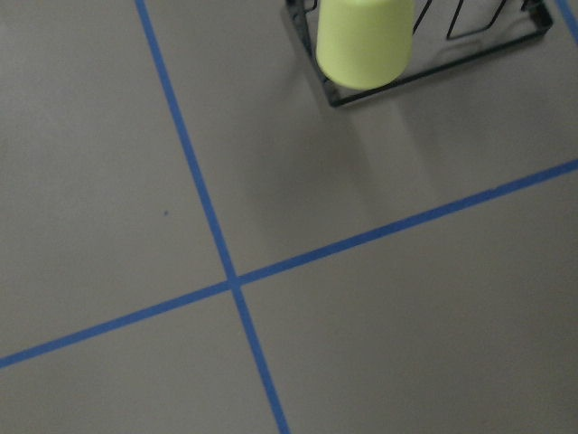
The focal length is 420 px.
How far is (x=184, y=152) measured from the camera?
0.431 meters

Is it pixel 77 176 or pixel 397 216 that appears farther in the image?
pixel 77 176

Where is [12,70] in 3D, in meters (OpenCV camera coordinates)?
(-0.306, -0.163, 0.460)

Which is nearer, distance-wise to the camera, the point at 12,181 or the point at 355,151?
the point at 355,151

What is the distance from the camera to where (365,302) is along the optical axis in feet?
1.315

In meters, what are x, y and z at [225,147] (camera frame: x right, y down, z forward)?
(-0.065, -0.072, 0.427)

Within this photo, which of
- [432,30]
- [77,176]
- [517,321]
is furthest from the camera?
[77,176]

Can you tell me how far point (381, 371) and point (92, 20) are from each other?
0.472 metres

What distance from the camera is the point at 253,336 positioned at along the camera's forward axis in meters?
0.410

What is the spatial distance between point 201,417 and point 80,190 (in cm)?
26.3

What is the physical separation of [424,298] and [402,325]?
33 millimetres

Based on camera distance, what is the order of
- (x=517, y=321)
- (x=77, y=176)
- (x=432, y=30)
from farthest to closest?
(x=77, y=176) → (x=432, y=30) → (x=517, y=321)

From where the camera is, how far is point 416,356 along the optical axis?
1.287ft

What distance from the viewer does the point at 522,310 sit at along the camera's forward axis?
38.5cm

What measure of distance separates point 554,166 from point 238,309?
0.328 m

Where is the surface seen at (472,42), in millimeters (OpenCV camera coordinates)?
(179, -172, 407)

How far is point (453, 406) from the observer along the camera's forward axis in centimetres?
38.6

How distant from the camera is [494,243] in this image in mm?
392

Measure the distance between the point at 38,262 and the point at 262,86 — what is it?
29.8cm

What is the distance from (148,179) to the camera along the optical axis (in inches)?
17.06

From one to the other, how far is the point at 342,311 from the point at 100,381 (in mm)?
254

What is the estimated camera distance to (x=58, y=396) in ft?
1.402

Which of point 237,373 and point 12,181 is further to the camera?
point 12,181
